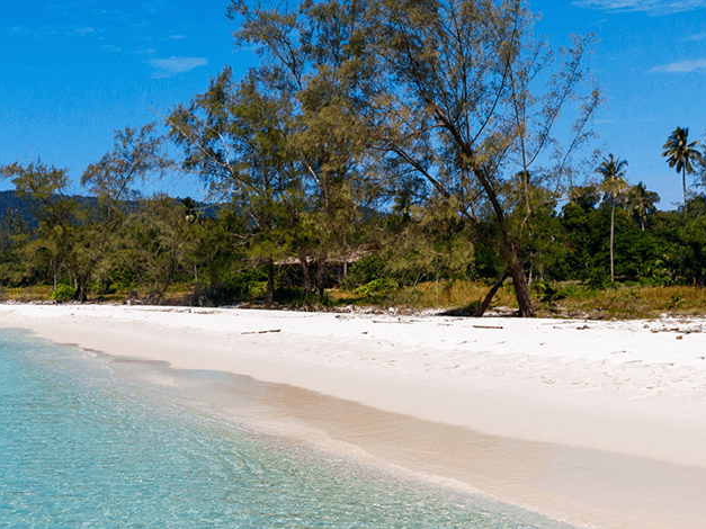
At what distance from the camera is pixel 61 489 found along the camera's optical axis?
636 centimetres

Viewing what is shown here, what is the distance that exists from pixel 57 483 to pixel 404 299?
24677mm

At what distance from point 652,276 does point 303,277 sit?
72.1ft

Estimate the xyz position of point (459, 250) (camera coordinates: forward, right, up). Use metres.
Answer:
(25.30, 2.20, 0.31)

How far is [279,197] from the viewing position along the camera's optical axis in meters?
32.3

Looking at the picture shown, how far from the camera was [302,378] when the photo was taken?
12583 mm

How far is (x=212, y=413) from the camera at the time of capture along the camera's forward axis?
382 inches

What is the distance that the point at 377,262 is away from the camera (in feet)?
102

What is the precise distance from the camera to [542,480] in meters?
6.52

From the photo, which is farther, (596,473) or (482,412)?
(482,412)

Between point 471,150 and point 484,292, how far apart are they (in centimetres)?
968

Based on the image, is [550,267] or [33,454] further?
[550,267]

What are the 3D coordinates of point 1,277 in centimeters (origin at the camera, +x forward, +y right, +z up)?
(5635, -1842, -67)

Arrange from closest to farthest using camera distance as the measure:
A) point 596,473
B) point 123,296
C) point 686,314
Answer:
point 596,473
point 686,314
point 123,296

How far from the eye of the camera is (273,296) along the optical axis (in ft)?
117

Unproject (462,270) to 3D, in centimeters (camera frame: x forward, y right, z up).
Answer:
(2723, 242, -15)

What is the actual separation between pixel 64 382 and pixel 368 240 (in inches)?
613

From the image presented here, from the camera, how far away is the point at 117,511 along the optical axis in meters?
5.81

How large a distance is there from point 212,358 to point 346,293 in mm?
21980

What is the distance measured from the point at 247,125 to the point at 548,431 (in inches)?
981

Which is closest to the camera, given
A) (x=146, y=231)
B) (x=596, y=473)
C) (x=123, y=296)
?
(x=596, y=473)

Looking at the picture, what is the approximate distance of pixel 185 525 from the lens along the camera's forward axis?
549 centimetres

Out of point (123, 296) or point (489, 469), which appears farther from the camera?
point (123, 296)
